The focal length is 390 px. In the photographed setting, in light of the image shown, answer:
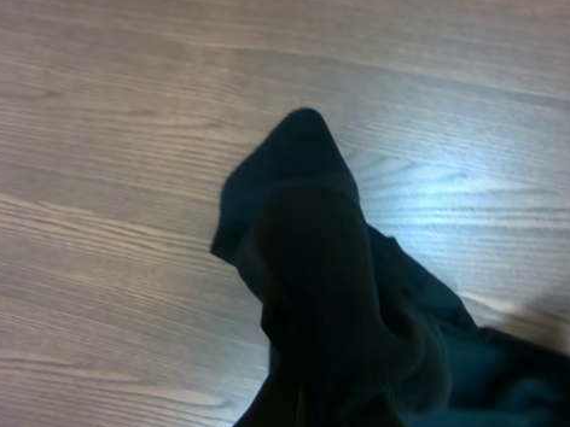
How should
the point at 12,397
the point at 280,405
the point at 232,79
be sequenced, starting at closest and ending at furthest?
the point at 280,405
the point at 232,79
the point at 12,397

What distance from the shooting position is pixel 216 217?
42.1 centimetres

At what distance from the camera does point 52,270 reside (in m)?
0.448

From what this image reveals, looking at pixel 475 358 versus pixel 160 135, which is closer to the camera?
pixel 475 358

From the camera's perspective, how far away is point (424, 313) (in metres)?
0.374

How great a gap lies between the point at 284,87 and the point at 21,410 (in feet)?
1.486

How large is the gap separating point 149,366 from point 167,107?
27.6 centimetres

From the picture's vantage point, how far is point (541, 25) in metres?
0.372

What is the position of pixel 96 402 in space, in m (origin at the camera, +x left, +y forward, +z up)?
(0.203, 0.441, -0.204)

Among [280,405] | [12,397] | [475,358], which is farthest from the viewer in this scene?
[12,397]

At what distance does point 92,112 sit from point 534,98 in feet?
1.522

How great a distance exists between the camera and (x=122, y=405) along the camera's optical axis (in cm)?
43.7

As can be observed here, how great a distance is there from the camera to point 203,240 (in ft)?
1.390

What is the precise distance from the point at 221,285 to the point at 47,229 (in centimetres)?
20.1

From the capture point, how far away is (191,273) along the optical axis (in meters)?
0.426

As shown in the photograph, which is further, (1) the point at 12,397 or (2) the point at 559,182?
(1) the point at 12,397

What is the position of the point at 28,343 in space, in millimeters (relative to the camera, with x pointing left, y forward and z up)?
(278, 452, -142)

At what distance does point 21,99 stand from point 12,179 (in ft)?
0.287

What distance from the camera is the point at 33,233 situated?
452 millimetres

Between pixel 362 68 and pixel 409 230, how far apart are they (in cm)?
17.5

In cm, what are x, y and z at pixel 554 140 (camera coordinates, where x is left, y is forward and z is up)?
(-27.3, 37.0, 7.4)

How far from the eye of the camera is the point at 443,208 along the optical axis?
1.268 ft

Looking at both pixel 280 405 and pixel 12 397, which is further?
pixel 12 397
